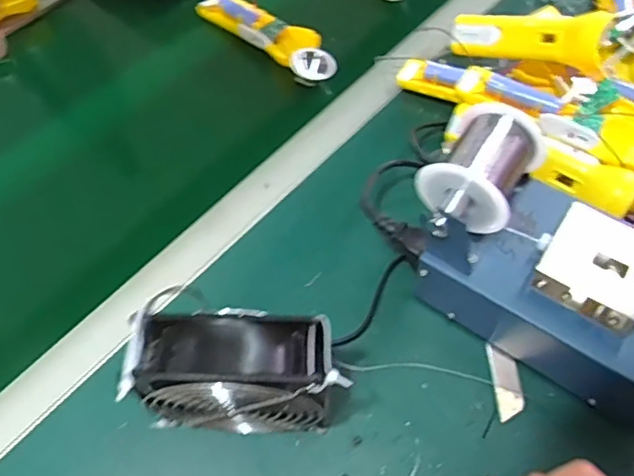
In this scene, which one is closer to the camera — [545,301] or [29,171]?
[545,301]

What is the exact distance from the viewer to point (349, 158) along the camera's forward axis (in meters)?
0.549

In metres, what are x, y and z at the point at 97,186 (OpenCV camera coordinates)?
(-0.419, -0.101, 1.046)

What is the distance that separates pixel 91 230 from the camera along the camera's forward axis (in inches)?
43.10

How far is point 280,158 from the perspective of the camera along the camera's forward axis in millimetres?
562

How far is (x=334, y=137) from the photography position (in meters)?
0.554

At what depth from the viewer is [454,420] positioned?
423mm

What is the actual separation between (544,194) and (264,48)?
0.344m

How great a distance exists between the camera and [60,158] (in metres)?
1.000

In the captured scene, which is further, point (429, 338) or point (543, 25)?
point (543, 25)

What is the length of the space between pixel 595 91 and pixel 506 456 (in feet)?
1.057

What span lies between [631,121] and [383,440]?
34.1 centimetres

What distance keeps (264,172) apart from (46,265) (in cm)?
75.8

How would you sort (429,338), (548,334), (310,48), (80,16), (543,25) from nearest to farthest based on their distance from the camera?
(548,334)
(429,338)
(543,25)
(310,48)
(80,16)

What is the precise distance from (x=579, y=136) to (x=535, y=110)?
41 millimetres

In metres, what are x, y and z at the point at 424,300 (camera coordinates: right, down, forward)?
(0.086, 0.048, 0.464)

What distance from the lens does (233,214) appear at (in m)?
0.523

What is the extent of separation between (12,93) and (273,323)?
2.593 feet

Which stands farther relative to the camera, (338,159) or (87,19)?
(87,19)

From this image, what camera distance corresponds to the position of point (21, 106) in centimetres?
92.2

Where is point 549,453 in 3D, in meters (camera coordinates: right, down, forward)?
(0.158, 0.145, 0.409)

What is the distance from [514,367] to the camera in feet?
1.435

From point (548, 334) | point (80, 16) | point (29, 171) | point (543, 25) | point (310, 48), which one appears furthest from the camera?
point (29, 171)
